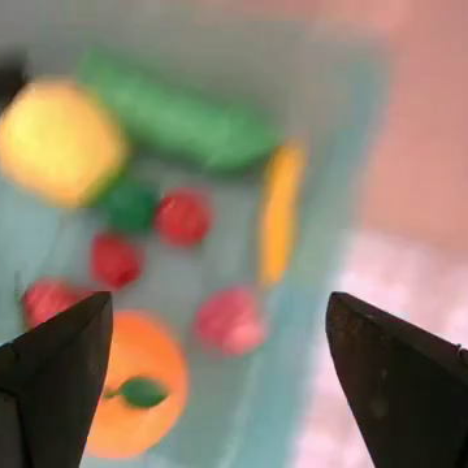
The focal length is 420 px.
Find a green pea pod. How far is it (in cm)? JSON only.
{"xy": [211, 134], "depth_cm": 18.1}
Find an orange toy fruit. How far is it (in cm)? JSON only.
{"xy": [130, 428], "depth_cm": 14.0}
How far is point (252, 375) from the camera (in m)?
0.186
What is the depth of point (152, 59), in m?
0.223
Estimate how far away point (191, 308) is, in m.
0.194
